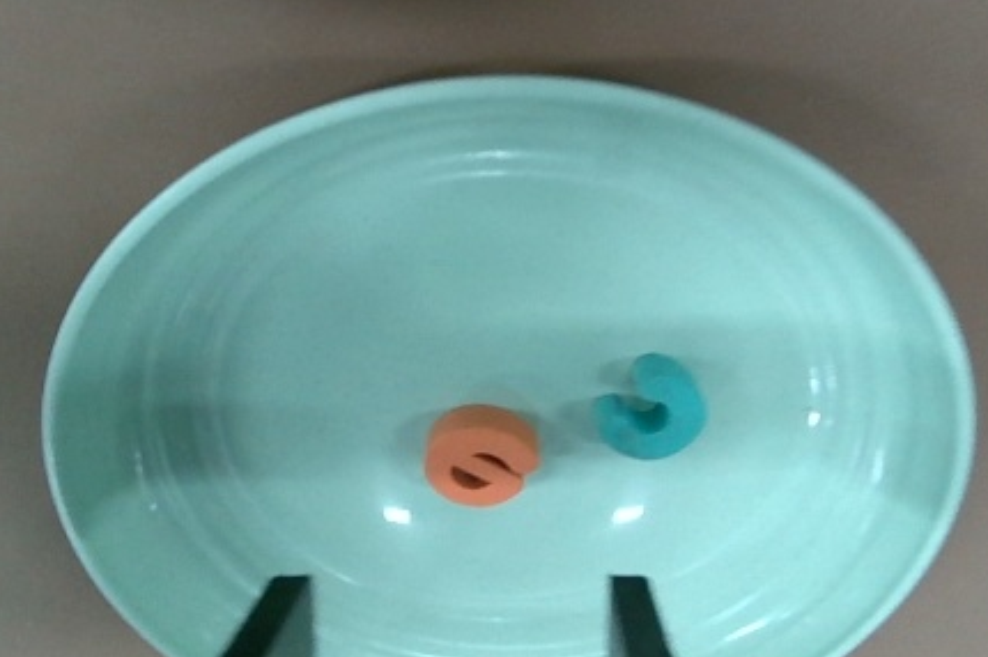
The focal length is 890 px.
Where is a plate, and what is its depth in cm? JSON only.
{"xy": [398, 256], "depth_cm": 18.1}
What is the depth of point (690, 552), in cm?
22.8
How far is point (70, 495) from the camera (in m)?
0.188
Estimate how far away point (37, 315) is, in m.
0.195
